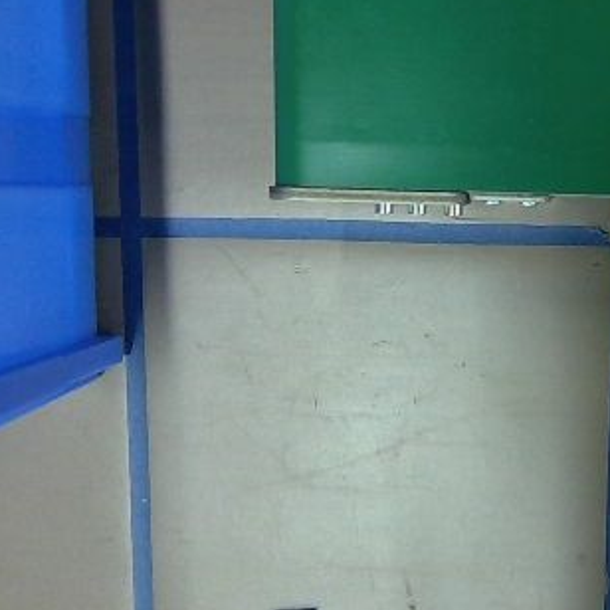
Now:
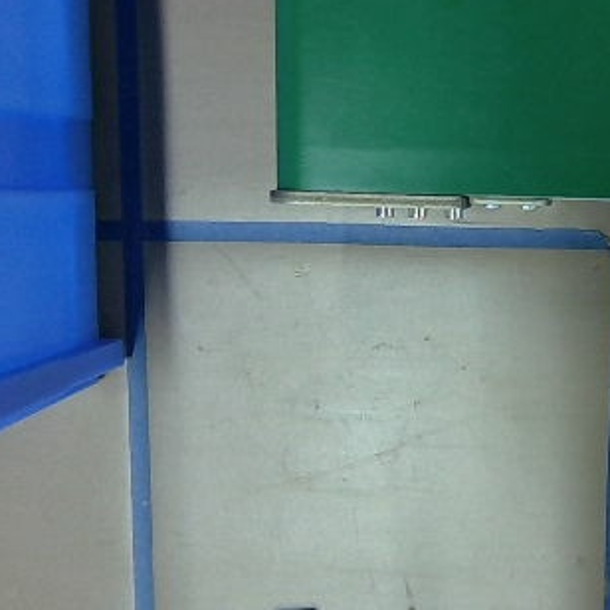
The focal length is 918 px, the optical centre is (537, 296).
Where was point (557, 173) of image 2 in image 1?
[557, 169]
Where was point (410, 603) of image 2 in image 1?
[410, 601]
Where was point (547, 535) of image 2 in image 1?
[547, 533]
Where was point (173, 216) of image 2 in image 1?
[172, 213]
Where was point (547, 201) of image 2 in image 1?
[547, 197]
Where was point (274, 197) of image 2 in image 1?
[272, 193]
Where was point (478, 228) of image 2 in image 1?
[477, 225]
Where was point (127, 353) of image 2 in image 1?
[126, 350]
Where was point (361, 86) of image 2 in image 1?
[360, 81]
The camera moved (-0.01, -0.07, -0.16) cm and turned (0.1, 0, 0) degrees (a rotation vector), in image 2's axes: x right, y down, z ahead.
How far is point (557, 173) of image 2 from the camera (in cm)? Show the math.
Same point in image 1: (557, 169)
Lens distortion: small
Without the rotation = (557, 169) rotated by (-0.1, 0, 0) degrees = (557, 171)
Shift in y = 171 - 173 = -2 px, too small to triangulate
Estimated depth ≈ 37.0 cm
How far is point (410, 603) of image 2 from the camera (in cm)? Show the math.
Same point in image 1: (410, 601)
Lens distortion: small
Without the rotation = (410, 601) rotated by (-0.1, 0, 0) degrees = (410, 603)
Shift in x = 410 - 410 = 0 px, too small to triangulate
Estimated depth ≈ 46.9 cm
